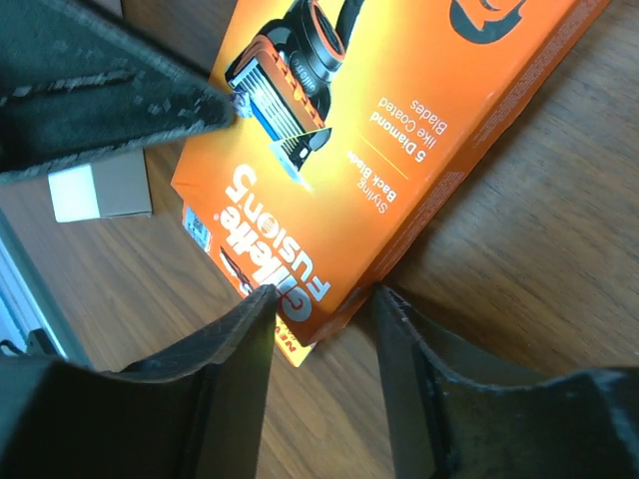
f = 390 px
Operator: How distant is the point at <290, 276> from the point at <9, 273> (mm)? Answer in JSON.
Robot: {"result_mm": 413}
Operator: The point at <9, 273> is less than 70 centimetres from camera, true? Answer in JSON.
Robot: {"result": true}
